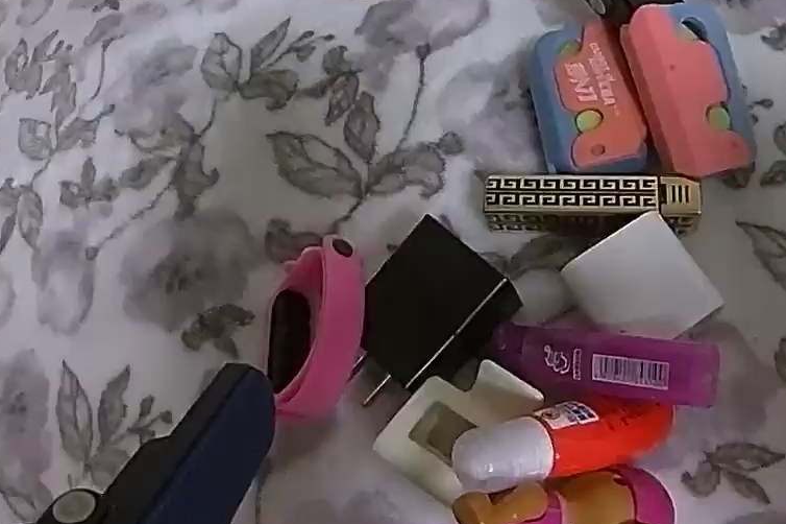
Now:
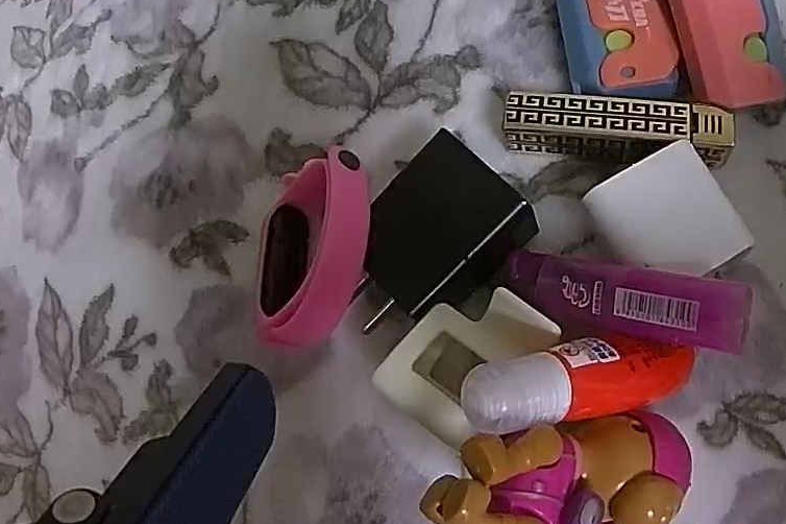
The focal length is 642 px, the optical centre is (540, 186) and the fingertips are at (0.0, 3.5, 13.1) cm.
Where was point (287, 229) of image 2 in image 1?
[289, 311]
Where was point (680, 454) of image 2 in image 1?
[661, 503]
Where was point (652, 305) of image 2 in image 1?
[627, 368]
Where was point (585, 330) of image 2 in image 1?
[566, 394]
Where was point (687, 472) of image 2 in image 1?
[670, 519]
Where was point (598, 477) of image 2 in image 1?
out of view
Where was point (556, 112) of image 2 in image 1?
[532, 193]
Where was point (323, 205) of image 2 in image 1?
[321, 289]
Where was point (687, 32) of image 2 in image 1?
[652, 108]
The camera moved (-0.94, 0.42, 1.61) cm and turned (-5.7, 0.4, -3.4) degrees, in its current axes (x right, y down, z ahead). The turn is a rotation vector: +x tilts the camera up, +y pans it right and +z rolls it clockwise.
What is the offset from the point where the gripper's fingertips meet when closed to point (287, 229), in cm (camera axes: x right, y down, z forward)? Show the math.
In image 1: (289, 311)
Lens distortion: too large to triangulate
Depth by eye ≈ 20.6 cm
Right of the camera ≈ -8.6 cm
Down from the camera ≈ 1.4 cm
From the fingertips = (right, down, depth) - fingertips = (-8.6, 1.4, 20.6) - (0.0, 3.5, 13.1) = (-8.6, -2.1, 7.5) cm
Between the fingers? no
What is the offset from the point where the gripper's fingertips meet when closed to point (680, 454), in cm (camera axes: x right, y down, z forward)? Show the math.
In image 1: (661, 503)
Lens distortion: significant, but it mostly cancels in the depth
Corrected for the turn = (661, 503) rotated by (5.7, -0.4, 3.4) degrees = (635, 433)
Parallax in x = 635 - 680 = -45 px
Pixels from centre = 635 - 540 = 95 px
Depth = (focal length × move right - pixels from centre × move ahead) / parallax = (642 × (-0.94) - 95 × 1.61) / (-45) = (-603.48 - 152.95) / (-45) = -756.43 / (-45) = 16.8 cm
Right of the camera ≈ 4.0 cm
Down from the camera ≈ 7.6 cm
From the fingertips = (right, down, depth) - fingertips = (4.0, 7.6, 16.8) - (0.0, 3.5, 13.1) = (4.0, 4.1, 3.7) cm
Between the fingers? no
